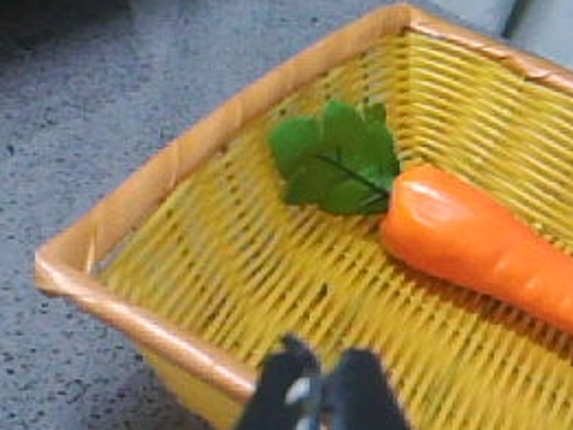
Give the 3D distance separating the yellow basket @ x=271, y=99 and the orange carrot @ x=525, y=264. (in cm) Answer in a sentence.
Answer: The straight-line distance between the yellow basket @ x=271, y=99 and the orange carrot @ x=525, y=264 is 11.7cm.
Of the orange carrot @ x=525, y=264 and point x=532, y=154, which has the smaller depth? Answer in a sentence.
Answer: Out of the orange carrot @ x=525, y=264 and point x=532, y=154, closest to the camera is the orange carrot @ x=525, y=264.
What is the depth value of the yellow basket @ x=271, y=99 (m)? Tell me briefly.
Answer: The yellow basket @ x=271, y=99 is at a depth of 0.410m.
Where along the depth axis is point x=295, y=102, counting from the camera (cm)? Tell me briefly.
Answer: In camera coordinates, point x=295, y=102 has a depth of 42.7cm.
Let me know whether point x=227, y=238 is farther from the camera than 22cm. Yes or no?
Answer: Yes
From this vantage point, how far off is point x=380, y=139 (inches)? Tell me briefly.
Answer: Point x=380, y=139 lies at roughly 17.1in from the camera.
